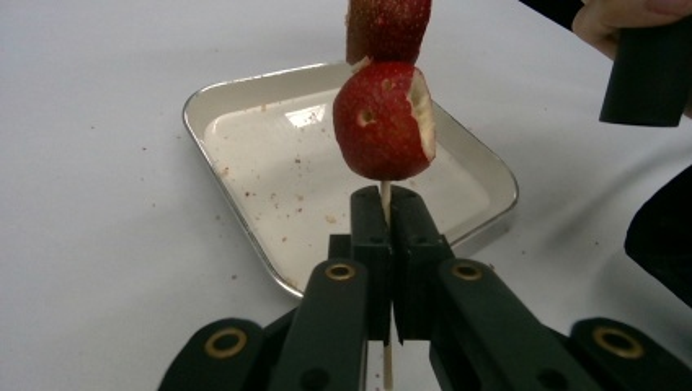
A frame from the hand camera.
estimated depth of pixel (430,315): 7.0 cm
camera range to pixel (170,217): 16.5 cm
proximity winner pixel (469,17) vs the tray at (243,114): the tray at (243,114)
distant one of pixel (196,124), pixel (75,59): pixel (75,59)
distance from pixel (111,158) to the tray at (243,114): 7.5 cm
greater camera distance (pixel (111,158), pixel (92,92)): pixel (92,92)
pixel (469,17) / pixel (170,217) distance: 39.5 cm
